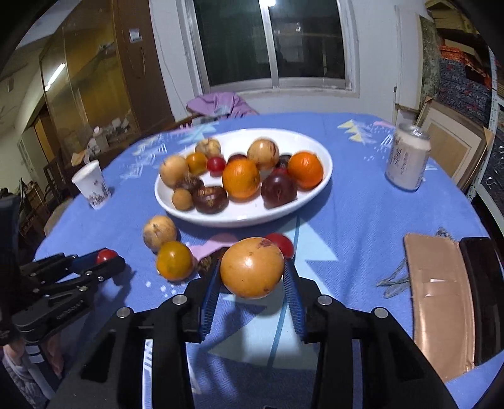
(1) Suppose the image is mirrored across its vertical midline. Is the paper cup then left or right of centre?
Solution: right
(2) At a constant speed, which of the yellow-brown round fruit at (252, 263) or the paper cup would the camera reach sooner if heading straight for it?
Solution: the yellow-brown round fruit
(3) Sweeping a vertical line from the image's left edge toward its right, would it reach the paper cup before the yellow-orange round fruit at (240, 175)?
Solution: yes
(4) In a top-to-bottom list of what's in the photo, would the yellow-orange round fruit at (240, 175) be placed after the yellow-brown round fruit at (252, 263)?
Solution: no
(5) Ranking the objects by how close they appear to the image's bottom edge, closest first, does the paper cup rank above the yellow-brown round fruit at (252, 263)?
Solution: no
